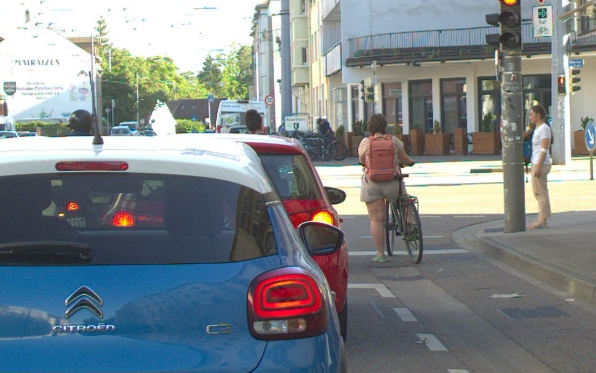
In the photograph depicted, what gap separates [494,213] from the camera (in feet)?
93.7

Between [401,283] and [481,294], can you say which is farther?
[401,283]

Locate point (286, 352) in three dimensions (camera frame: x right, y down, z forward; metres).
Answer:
(-0.04, 0.52, 5.72)

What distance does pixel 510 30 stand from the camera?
73.9 metres

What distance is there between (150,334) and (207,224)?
414 mm

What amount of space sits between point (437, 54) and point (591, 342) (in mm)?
56055

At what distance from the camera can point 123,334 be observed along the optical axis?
560 cm

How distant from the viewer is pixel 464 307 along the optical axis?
15594mm

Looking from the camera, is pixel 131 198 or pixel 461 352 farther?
pixel 461 352

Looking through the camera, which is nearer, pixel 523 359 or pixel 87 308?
pixel 87 308

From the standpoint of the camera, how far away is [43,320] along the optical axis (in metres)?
5.62

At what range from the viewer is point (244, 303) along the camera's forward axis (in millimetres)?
5703

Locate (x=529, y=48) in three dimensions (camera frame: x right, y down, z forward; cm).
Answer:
(839, -498, 6499)

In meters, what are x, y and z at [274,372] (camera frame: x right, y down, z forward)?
(-0.08, 0.58, 5.66)

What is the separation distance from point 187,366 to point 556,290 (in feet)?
36.8

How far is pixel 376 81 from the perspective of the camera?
7787 cm

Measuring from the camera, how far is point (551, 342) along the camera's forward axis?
1265 centimetres

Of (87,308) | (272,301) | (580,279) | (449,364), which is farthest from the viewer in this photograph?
(580,279)

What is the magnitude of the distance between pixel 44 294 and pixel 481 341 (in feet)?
25.5

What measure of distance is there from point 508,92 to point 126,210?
6473cm

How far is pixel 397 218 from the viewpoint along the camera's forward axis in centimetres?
2041

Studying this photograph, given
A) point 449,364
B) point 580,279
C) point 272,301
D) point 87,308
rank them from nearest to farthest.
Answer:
point 87,308
point 272,301
point 449,364
point 580,279

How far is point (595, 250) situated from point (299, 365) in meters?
13.7
